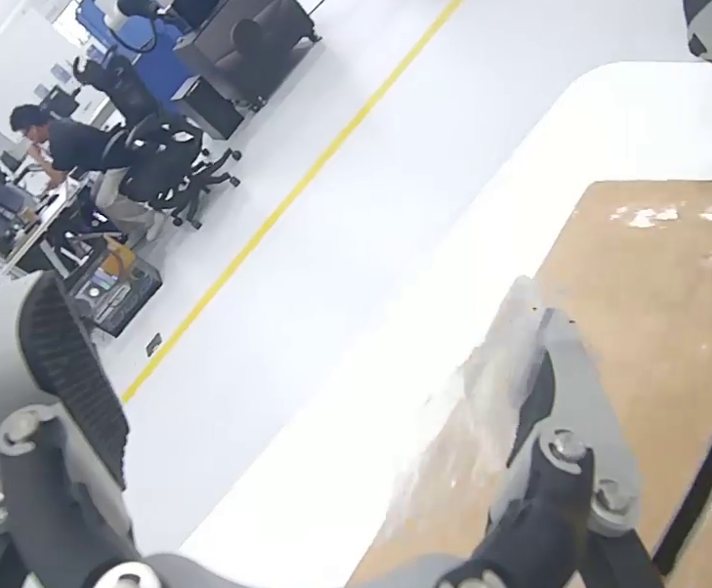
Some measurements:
Query: is the point at (1, 193) nearer to camera compared to the point at (37, 548)
Return a boolean.
Result: false
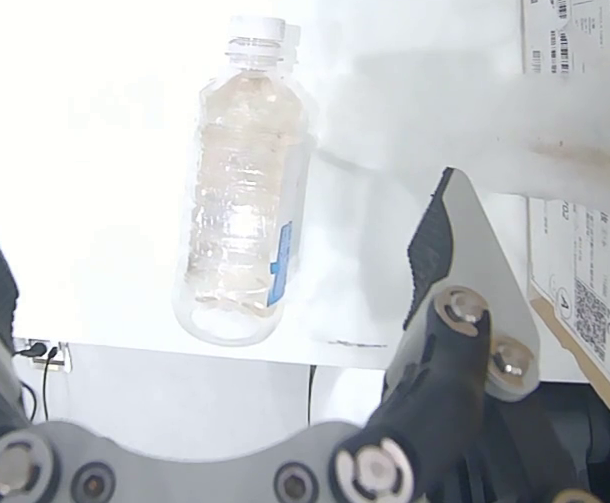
Query: is the point at (198, 383) nearer to camera compared to the point at (314, 80)
Return a boolean.
Result: false
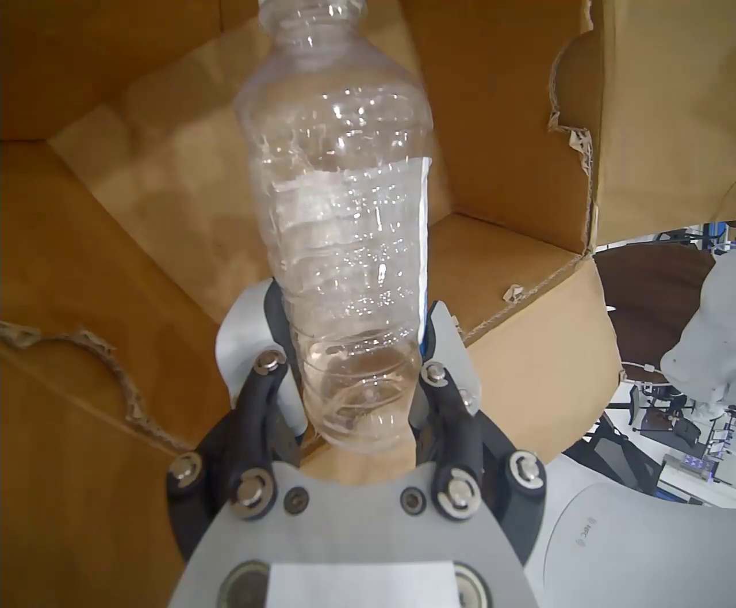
Query: is the point at (464, 377) nearer to camera compared to the point at (173, 277)
Return a boolean.
Result: true
